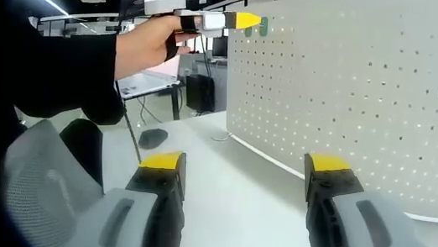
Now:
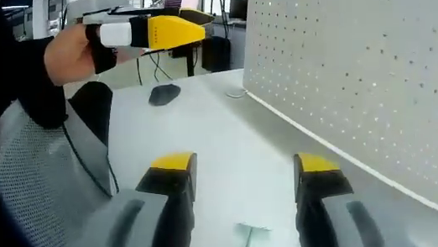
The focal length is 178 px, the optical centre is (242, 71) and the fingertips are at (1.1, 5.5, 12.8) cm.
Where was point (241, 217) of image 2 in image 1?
out of view
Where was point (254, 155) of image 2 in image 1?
[241, 194]
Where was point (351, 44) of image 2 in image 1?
[332, 74]
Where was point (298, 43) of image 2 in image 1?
[279, 78]
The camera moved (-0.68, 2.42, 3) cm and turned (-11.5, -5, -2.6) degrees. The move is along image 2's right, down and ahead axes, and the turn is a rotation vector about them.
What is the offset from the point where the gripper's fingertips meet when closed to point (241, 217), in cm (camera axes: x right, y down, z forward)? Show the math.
Match in image 1: out of view, so can't triangulate
Depth by eye ≈ 17.0 cm
Right of the camera ≈ -0.1 cm
Down from the camera ≈ 18.6 cm
From the fingertips = (right, down, depth) − fingertips = (-0.1, 18.6, 17.0) − (1.1, 5.5, 12.8) = (-1.2, 13.1, 4.2) cm
Is that point where the fingertips would close? no
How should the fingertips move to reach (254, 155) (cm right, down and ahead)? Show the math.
Match in image 1: (241, 194)
Lens distortion: too large to triangulate
Depth by eye ≈ 28.7 cm
Right of the camera ≈ 2.1 cm
Down from the camera ≈ 14.7 cm
From the fingertips = (right, down, depth) − fingertips = (2.1, 14.7, 28.7) − (1.1, 5.5, 12.8) = (1.0, 9.2, 15.9) cm
Is that point where the fingertips would close? no
